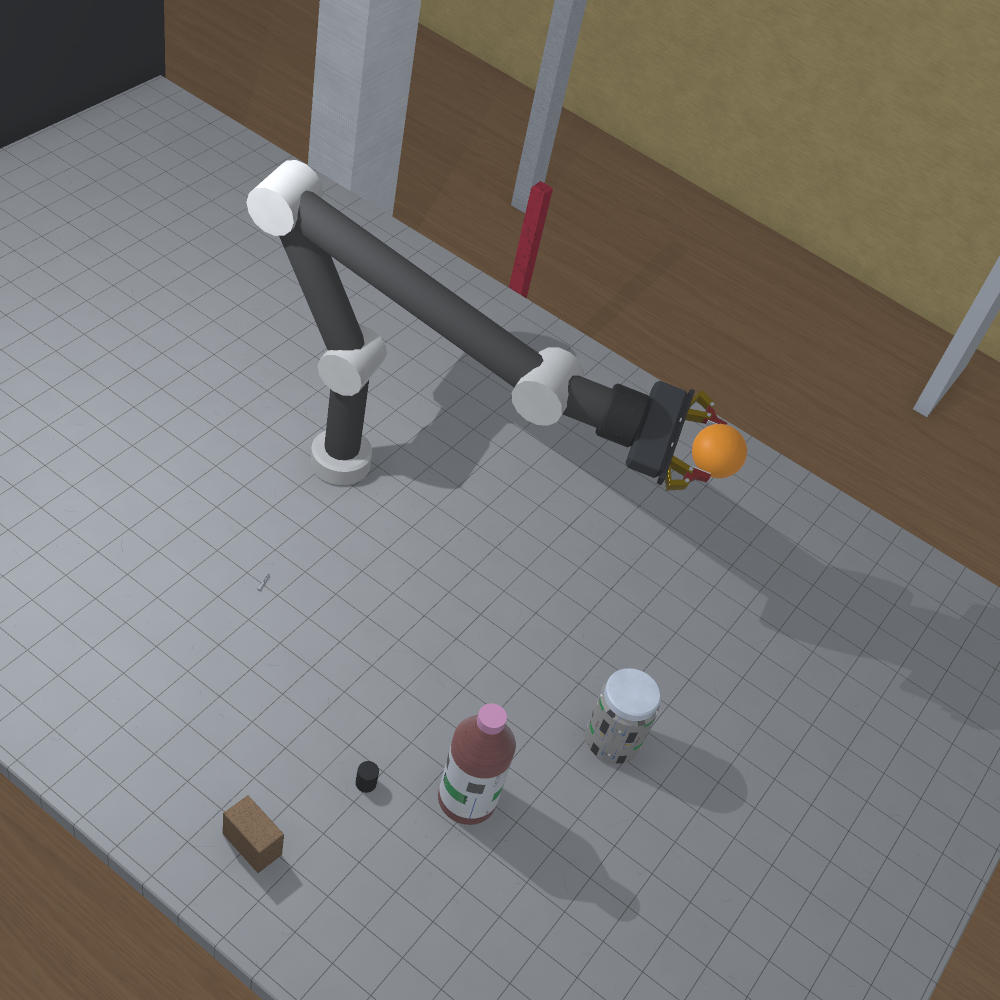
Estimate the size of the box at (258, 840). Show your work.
True span ≈ 7.3 cm
Opposite edges: (230, 808), (275, 859)
Span in the image = √((275 − 230)² + (859 − 808)²) = 68 px
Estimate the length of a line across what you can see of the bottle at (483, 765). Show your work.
True span ≈ 6.7 cm
Opposite edges: (448, 753), (507, 773)
Span in the image = √((507 − 448)² + (773 − 753)²) = 62 px
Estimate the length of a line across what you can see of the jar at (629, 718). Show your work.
True span ≈ 6.8 cm
Opposite edges: (596, 703), (650, 728)
Span in the image = √((650 − 596)² + (728 − 703)²) = 60 px
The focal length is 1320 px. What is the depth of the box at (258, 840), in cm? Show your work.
Distance = focal length × true span / span in the image = 1320 × 7.3 / 68 = 141.7 cm
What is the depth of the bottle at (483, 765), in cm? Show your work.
Distance = focal length × true span / span in the image = 1320 × 6.7 / 62 = 142.6 cm
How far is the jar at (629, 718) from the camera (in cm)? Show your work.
Distance = focal length × true span / span in the image = 1320 × 6.8 / 60 = 149.6 cm
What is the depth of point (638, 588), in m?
1.766
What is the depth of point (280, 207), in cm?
151.3
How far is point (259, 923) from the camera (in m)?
1.379
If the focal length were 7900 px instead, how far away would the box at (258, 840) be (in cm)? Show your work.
Distance = focal length × true span / span in the image = 7900 × 7.3 / 68 = 848.1 cm
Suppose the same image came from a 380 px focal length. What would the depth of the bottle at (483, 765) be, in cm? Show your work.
Distance = focal length × true span / span in the image = 380 × 6.7 / 62 = 41.1 cm
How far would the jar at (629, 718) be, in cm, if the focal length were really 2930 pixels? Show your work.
Distance = focal length × true span / span in the image = 2930 × 6.8 / 60 = 332.1 cm
